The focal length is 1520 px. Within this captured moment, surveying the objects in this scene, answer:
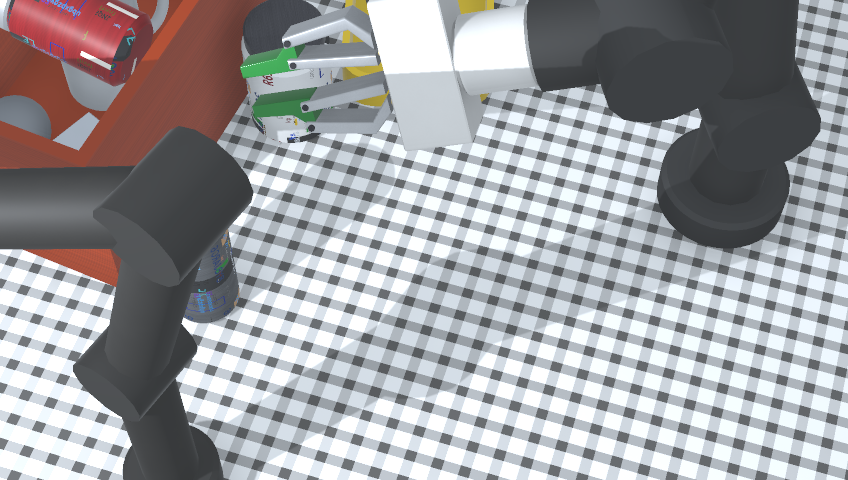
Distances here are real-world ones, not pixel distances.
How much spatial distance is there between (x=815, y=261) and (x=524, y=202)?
0.788 ft

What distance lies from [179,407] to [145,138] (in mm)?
241

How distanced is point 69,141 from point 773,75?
558mm

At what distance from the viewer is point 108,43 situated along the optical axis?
3.769ft

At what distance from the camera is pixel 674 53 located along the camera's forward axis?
88.7 centimetres

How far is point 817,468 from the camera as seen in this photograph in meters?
1.130

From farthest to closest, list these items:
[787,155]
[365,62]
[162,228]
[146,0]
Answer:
[146,0]
[787,155]
[365,62]
[162,228]

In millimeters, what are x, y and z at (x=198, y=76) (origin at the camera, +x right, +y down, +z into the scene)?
(-178, -129, 1199)

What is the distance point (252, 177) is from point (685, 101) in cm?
45.5

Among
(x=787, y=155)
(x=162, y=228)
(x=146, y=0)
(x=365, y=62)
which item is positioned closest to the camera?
(x=162, y=228)

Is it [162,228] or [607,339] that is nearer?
[162,228]

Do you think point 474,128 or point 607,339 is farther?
point 607,339

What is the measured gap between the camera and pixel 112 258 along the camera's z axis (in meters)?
1.169

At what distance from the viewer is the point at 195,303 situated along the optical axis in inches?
45.73

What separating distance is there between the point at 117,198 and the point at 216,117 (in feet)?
1.841

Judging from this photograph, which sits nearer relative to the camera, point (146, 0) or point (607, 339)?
point (607, 339)

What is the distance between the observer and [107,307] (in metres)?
1.200

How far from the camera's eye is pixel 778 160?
3.763 feet

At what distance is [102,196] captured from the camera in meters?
0.726

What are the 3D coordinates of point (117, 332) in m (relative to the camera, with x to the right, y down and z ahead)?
(-0.176, 0.053, 0.869)

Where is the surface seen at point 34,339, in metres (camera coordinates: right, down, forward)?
(-0.304, 0.078, 1.184)

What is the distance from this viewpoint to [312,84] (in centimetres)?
122.4

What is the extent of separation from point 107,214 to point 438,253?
54.1 centimetres
